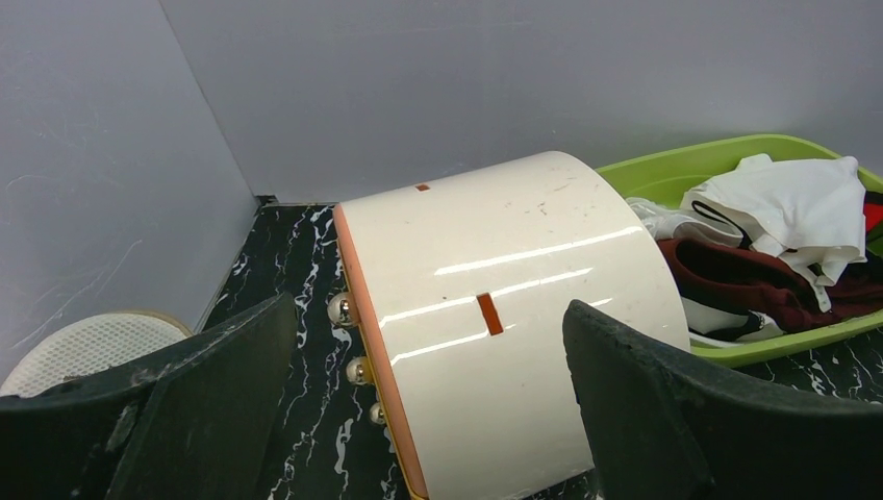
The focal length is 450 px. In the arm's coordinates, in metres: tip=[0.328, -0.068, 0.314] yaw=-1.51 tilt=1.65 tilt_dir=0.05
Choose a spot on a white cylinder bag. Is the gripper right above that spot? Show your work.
White cylinder bag: at (476, 247)
Where the gripper would land: (446, 433)
Gap right in the picture ≈ 0.020 m
Gap up in the picture ≈ 0.088 m
Picture right, in the arm's axes = (cos(yaw), sin(yaw)) = (cos(-1.51), sin(-1.51)) = (0.061, -0.998)
Picture up, in the arm's axes = (-sin(yaw), cos(yaw)) = (0.998, 0.061)
Move = gap right × picture right + gap up × picture up = 0.020 × (0.061, -0.998) + 0.088 × (0.998, 0.061) = (0.089, -0.015) m
Target = tip + move = (0.328, -0.068) + (0.089, -0.015) = (0.417, -0.083) m
Distance to move = √(0.089² + (-0.015)²) = 0.090 m
Lined up (within 0.02 m)? 0.090 ≥ 0.02, so no
